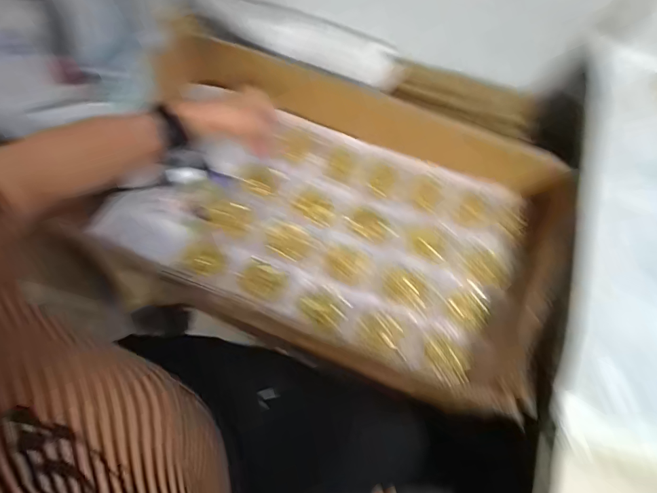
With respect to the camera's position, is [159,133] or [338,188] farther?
[338,188]

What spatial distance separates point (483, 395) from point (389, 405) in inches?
7.26

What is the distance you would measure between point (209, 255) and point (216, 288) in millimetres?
47

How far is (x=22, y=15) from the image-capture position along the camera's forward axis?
0.613m

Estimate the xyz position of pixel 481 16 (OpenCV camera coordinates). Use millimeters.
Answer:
(207, -311, 544)

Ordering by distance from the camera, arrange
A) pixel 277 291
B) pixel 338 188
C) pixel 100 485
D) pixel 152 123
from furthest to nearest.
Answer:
pixel 338 188 → pixel 277 291 → pixel 152 123 → pixel 100 485

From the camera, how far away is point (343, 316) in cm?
50.9

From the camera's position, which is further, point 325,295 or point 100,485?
point 325,295

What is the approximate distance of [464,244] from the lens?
55.6cm

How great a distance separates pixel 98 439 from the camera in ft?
0.863

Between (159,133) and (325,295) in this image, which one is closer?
(159,133)

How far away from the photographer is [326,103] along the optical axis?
61.0 centimetres

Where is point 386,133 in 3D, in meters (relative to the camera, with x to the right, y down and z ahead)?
(0.089, -0.174, 0.618)

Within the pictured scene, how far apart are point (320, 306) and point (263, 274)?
87mm

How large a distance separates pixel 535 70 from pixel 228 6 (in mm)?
468

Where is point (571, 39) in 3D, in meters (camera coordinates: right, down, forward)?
(0.322, -0.273, 0.531)

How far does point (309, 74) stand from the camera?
587mm

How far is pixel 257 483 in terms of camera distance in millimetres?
546

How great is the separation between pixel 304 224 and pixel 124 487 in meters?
0.363

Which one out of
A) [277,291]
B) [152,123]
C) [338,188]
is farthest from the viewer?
[338,188]

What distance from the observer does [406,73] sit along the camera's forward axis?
0.636 meters

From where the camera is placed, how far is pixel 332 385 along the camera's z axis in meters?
0.628

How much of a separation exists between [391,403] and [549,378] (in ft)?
0.781
